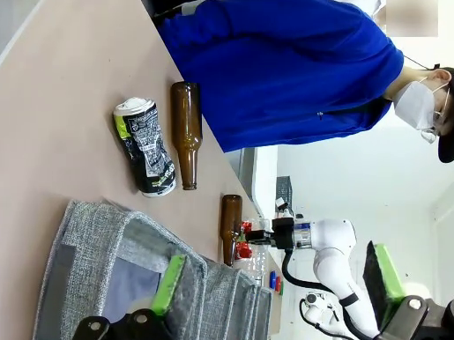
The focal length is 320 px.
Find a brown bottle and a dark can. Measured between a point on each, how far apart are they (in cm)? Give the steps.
Brown bottle: pixel (184, 92), depth ≈ 53.8 cm
Dark can: pixel (136, 116), depth ≈ 38.2 cm
Difference across the image ≈ 8.0 cm
Depth difference = 53.8 − 38.2 = 15.6 cm
Distance = √(difference across the image² + depth difference²) = √(8.0² + 15.6²) = 17.5 cm
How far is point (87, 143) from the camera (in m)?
0.353
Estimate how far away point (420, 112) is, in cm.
67.4
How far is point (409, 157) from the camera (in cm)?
277.6
